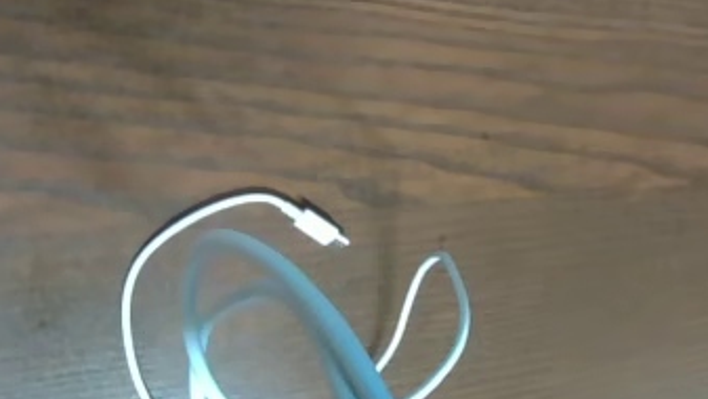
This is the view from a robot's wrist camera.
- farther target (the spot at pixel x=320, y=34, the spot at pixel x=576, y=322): the spot at pixel x=576, y=322
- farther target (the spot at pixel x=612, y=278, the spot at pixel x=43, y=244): the spot at pixel x=612, y=278
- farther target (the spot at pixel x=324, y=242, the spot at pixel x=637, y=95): the spot at pixel x=637, y=95
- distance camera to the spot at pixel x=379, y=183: 12.0 inches
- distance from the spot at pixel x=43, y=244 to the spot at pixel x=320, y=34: 5.4 inches
